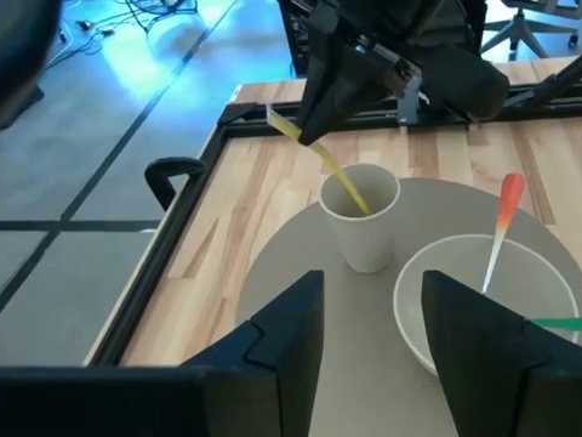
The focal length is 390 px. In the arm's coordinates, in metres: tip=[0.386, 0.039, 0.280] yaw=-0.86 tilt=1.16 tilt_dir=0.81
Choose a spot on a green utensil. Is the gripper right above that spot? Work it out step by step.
Green utensil: pixel (580, 324)
Spot straight below the gripper: below the image
Error right in the image ~ 0.136 m
Error up in the image ~ 0.100 m
Image right, in the arm's axes = (cos(yaw), sin(yaw)) = (cos(-0.86), sin(-0.86)) = (0.652, -0.758)
Image up, in the arm's axes = (-sin(yaw), cos(yaw)) = (0.758, 0.652)
Move = error right * image right + error up * image up = 0.136 * (0.652, -0.758) + 0.100 * (0.758, 0.652) = (0.164, -0.038) m
Goal = tip + move = (0.386, 0.039) + (0.164, -0.038) = (0.550, 0.001) m
Distance to move = sqrt(0.164**2 + (-0.038)**2) = 0.168 m
Lined up (within 0.02 m)? 0.168 >= 0.02, so no
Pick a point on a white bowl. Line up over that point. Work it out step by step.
White bowl: pixel (521, 287)
Spot straight below the gripper: below the image
Error right in the image ~ 0.113 m
Error up in the image ~ 0.161 m
Image right, in the arm's axes = (cos(yaw), sin(yaw)) = (cos(-0.86), sin(-0.86)) = (0.652, -0.758)
Image up, in the arm's axes = (-sin(yaw), cos(yaw)) = (0.758, 0.652)
Move = error right * image right + error up * image up = 0.113 * (0.652, -0.758) + 0.161 * (0.758, 0.652) = (0.196, 0.019) m
Goal = tip + move = (0.386, 0.039) + (0.196, 0.019) = (0.582, 0.058) m
Distance to move = sqrt(0.196**2 + 0.019**2) = 0.197 m
Lined up to begin with (within 0.02 m)? 0.197 >= 0.02, so no
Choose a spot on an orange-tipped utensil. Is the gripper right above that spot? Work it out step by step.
Orange-tipped utensil: pixel (501, 237)
Spot straight below the gripper: below the image
Error right in the image ~ 0.102 m
Error up in the image ~ 0.196 m
Image right, in the arm's axes = (cos(yaw), sin(yaw)) = (cos(-0.86), sin(-0.86)) = (0.652, -0.758)
Image up, in the arm's axes = (-sin(yaw), cos(yaw)) = (0.758, 0.652)
Move = error right * image right + error up * image up = 0.102 * (0.652, -0.758) + 0.196 * (0.758, 0.652) = (0.215, 0.050) m
Goal = tip + move = (0.386, 0.039) + (0.215, 0.050) = (0.601, 0.089) m
Distance to move = sqrt(0.215**2 + 0.050**2) = 0.221 m
Lined up (within 0.02 m)? 0.221 >= 0.02, so no
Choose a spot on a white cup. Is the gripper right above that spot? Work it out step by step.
White cup: pixel (361, 225)
Spot straight below the gripper: below the image
Error right in the image ~ -0.028 m
Error up in the image ~ 0.210 m
Image right, in the arm's axes = (cos(yaw), sin(yaw)) = (cos(-0.86), sin(-0.86)) = (0.652, -0.758)
Image up, in the arm's axes = (-sin(yaw), cos(yaw)) = (0.758, 0.652)
Move = error right * image right + error up * image up = -0.028 * (0.652, -0.758) + 0.210 * (0.758, 0.652) = (0.141, 0.158) m
Goal = tip + move = (0.386, 0.039) + (0.141, 0.158) = (0.527, 0.197) m
Distance to move = sqrt(0.141**2 + 0.158**2) = 0.212 m
Lined up (within 0.02 m)? 0.212 >= 0.02, so no
